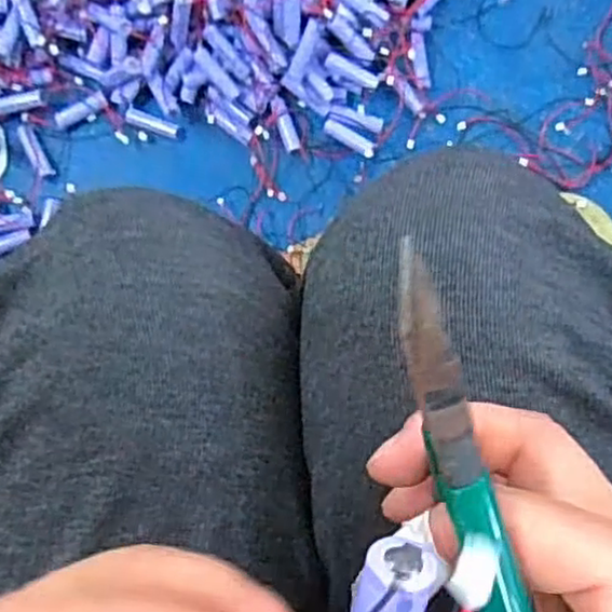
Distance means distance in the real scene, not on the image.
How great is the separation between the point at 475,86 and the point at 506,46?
4.6cm

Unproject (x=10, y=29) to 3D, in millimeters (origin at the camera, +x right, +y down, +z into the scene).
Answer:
(-258, -239, 708)

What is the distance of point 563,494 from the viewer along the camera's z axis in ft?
0.556

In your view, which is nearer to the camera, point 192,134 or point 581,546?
point 581,546

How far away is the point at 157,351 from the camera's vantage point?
0.259m

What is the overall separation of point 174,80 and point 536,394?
0.557 metres

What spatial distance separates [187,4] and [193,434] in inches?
20.47

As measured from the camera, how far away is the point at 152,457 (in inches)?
10.05

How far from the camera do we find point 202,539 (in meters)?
0.258

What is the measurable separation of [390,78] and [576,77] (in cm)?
17.0

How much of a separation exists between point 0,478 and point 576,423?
0.200 meters

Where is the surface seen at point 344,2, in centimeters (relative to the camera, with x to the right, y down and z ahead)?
(3.5, -25.3, 66.6)

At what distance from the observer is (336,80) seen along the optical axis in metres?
0.693

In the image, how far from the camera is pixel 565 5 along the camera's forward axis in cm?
70.1

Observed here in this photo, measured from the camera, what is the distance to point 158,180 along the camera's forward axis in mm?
735

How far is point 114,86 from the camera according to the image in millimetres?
719

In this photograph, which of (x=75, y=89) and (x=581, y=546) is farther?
(x=75, y=89)

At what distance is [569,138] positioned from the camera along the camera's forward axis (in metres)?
0.692

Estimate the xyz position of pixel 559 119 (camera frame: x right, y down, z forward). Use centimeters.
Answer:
(23.3, -16.8, 69.5)

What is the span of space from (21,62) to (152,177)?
0.150 meters
